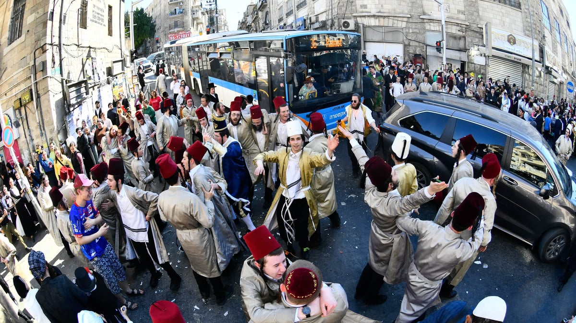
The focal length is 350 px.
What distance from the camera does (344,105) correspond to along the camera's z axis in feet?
33.3

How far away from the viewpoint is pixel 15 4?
27.3ft

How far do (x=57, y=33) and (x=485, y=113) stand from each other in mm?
12440

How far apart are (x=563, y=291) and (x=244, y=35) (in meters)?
11.1

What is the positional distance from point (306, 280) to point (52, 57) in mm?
12148

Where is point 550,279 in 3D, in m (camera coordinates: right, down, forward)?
(3.56, 1.60, 4.70)

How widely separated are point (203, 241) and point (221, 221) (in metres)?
0.55

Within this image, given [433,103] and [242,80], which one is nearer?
[433,103]

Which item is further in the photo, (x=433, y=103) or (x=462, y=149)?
(x=433, y=103)

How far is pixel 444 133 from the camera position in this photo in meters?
5.89

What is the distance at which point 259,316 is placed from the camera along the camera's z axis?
2.38 meters

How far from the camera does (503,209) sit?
5.15m

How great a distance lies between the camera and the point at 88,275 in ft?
11.4

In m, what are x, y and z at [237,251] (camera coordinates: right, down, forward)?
(-0.69, 1.23, 4.70)

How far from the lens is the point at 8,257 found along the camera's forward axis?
5.25 m

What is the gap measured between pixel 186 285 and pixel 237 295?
2.75 feet

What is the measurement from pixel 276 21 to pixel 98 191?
44.1m

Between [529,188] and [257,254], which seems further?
[529,188]

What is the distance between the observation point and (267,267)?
2.65 m

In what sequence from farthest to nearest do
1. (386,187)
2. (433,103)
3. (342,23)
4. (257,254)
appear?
(342,23) → (433,103) → (386,187) → (257,254)

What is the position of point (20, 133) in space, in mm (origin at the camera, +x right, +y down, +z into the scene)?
(-5740, -607, 7422)

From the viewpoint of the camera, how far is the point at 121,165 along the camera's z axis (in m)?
4.20

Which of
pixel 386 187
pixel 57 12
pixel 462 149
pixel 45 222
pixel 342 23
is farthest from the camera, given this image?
pixel 342 23
